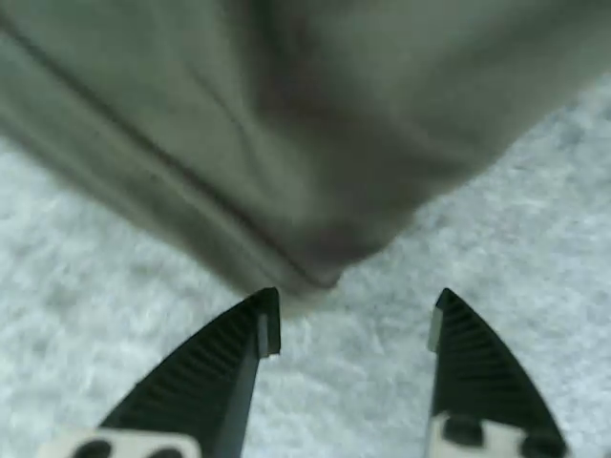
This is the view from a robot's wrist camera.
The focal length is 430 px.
**Determine the additional camera distance of point (11,22) over point (520,423). (in metres) Answer in JSON.**
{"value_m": 0.023}

**which is deeper point (426,207) or point (384,360)
Answer in JSON.**
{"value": "point (384,360)"}

**Please give distance of point (254,82) from point (11,22). (in metres) Answer in JSON.**
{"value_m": 0.058}

